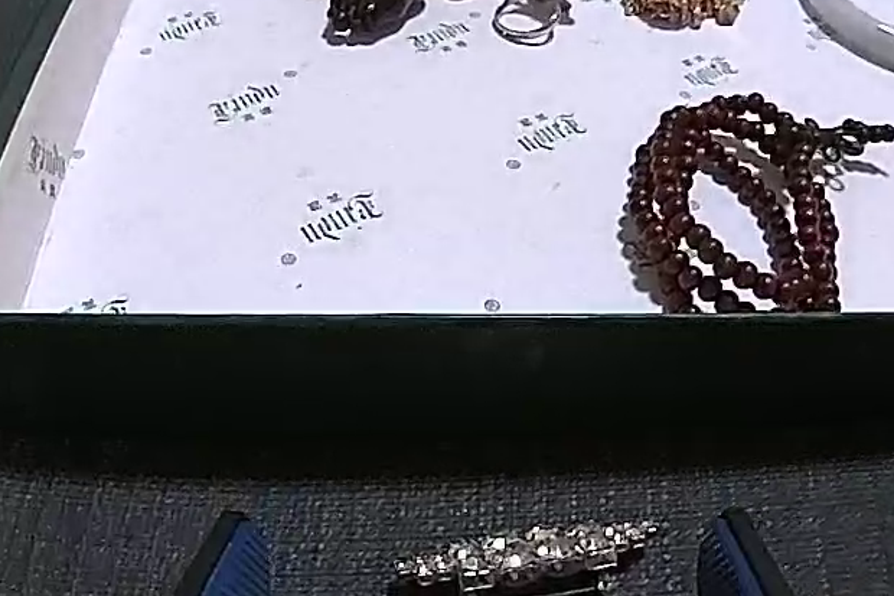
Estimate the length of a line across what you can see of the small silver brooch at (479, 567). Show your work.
True size ≈ 3.8 cm
Edges: (395, 572), (621, 561)
Size in the image = √((621 − 395)² + (572 − 561)²) = 226 px
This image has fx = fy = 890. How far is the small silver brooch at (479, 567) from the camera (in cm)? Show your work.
Depth = focal length × true size ÷ size in the image = 890 × 3.8 ÷ 226 = 15.0 cm
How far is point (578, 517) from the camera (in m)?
0.16
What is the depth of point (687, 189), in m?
0.20
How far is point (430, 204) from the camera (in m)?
0.20
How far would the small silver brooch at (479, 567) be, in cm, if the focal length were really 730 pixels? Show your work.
Depth = focal length × true size ÷ size in the image = 730 × 3.8 ÷ 226 = 12.3 cm
